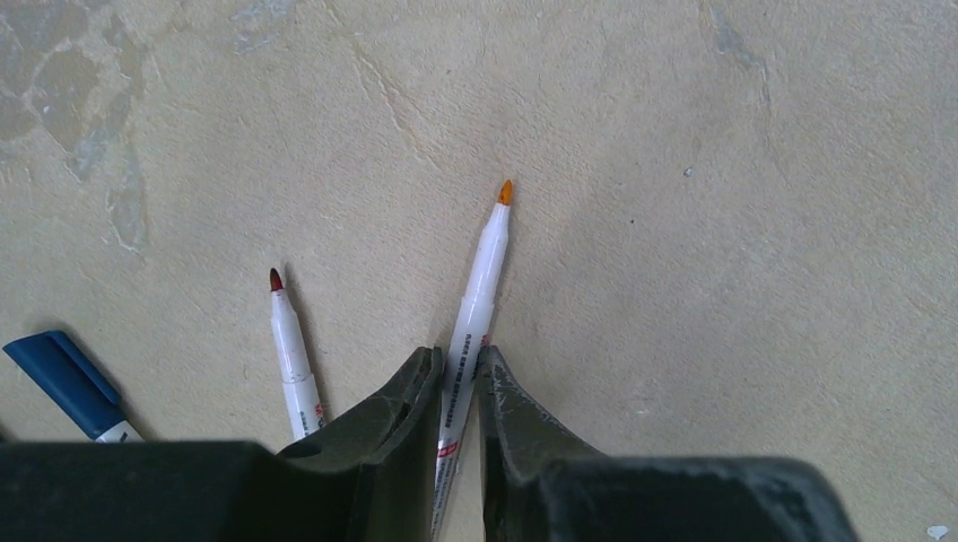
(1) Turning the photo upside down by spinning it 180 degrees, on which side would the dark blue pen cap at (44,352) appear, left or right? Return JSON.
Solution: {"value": "right"}
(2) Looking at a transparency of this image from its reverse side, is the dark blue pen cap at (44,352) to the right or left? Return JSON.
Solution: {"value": "right"}
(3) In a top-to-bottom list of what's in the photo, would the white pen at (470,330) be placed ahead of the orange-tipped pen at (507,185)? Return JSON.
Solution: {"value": "no"}
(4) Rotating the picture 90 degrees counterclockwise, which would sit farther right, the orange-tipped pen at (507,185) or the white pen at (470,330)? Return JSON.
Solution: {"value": "the white pen"}
